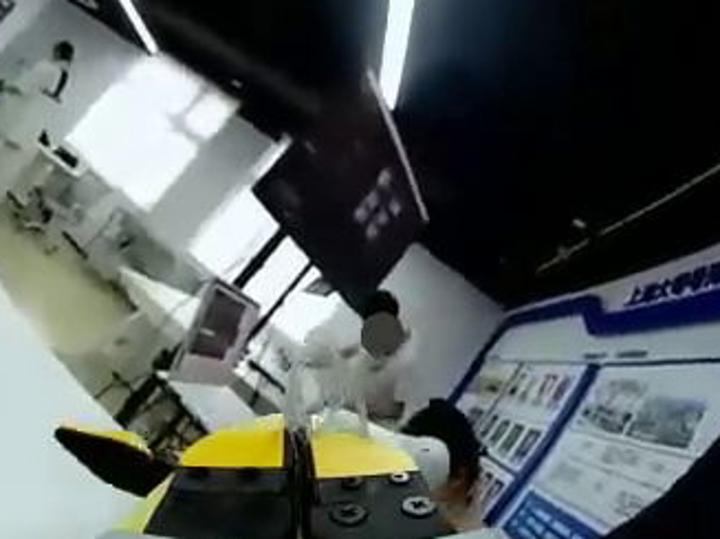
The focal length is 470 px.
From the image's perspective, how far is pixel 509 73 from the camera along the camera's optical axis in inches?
95.37

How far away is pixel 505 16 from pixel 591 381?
199.0 centimetres

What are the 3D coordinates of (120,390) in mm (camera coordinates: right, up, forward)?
(-1490, -822, 2631)

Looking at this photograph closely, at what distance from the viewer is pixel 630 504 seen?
1362 millimetres

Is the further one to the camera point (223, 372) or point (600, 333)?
point (600, 333)

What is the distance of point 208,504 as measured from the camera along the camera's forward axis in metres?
0.069

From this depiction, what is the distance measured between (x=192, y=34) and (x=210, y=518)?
16.964ft

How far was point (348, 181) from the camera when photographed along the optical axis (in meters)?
0.987

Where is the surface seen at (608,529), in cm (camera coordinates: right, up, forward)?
(95.1, -99.4, 136.5)

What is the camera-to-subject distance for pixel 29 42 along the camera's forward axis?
478.8 cm

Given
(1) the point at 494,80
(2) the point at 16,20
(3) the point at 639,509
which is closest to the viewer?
(3) the point at 639,509

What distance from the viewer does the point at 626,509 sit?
4.466ft

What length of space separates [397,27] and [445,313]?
128.77 inches

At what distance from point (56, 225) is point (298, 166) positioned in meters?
4.266

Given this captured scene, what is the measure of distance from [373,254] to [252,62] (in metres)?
3.675

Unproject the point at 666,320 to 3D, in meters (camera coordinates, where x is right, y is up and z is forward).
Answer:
(1.541, -0.307, 1.970)

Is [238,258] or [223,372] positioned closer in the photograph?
[223,372]

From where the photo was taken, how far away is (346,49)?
322.6 centimetres

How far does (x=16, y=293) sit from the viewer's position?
2431 mm

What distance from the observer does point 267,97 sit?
457.5cm

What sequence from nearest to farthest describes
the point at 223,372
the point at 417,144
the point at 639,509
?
1. the point at 223,372
2. the point at 639,509
3. the point at 417,144

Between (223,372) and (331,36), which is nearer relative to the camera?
(223,372)

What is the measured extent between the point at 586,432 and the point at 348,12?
9.604 ft
